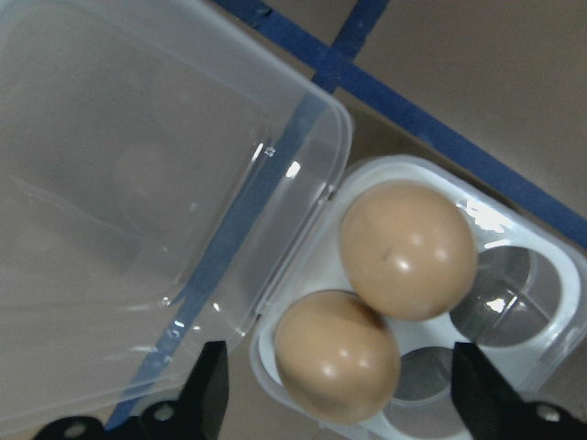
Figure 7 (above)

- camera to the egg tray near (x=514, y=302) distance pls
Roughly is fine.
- 177mm
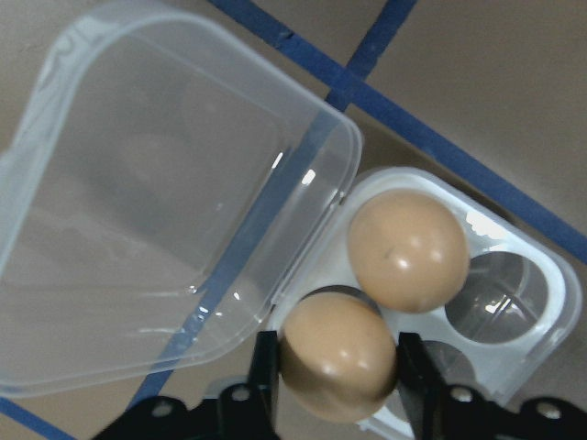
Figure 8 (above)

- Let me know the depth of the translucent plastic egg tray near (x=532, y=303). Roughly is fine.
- 179mm
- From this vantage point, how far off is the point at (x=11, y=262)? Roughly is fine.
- 181mm
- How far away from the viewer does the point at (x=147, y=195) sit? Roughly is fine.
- 182mm
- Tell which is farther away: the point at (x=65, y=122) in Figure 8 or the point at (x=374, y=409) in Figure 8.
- the point at (x=65, y=122) in Figure 8
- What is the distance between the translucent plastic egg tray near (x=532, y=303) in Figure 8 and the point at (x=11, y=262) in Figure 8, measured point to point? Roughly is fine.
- 222mm
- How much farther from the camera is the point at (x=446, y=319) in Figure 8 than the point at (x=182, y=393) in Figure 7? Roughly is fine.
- 60mm
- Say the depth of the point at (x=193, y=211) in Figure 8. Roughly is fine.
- 191mm
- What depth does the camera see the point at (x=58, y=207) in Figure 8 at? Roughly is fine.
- 177mm
